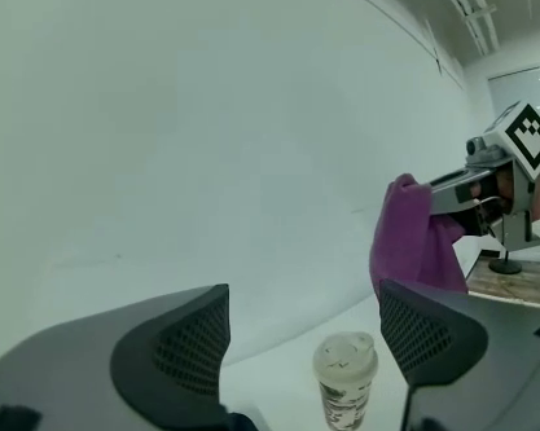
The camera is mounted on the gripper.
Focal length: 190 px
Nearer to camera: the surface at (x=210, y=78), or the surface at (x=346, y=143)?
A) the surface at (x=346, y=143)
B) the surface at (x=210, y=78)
B
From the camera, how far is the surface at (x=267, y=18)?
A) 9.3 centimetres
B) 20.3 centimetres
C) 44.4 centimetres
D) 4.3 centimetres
C
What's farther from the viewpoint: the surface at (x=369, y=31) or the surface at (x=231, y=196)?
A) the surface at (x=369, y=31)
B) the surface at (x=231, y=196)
A
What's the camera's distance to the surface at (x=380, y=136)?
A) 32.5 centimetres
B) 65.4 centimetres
B
